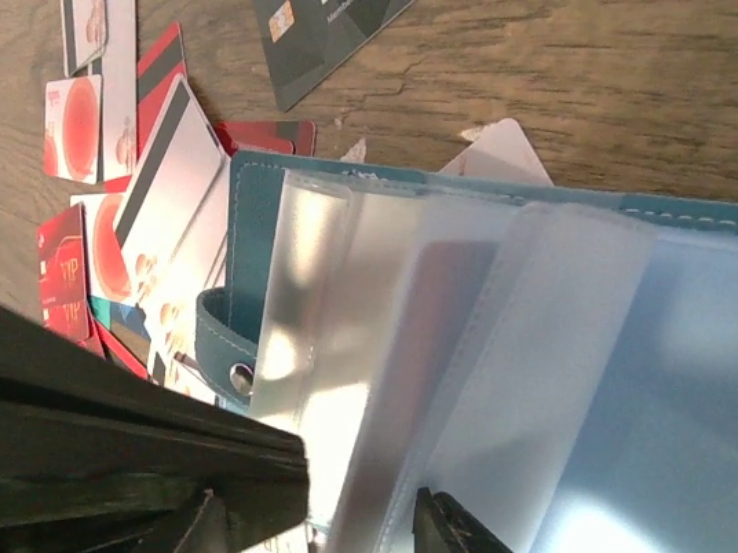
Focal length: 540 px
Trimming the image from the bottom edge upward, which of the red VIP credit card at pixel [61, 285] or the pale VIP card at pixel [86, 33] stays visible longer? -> the pale VIP card
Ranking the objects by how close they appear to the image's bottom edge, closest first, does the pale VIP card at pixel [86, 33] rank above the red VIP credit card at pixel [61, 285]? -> no
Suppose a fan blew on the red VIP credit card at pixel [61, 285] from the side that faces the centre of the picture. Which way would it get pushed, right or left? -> left
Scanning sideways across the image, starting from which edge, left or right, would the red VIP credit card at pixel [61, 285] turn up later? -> right
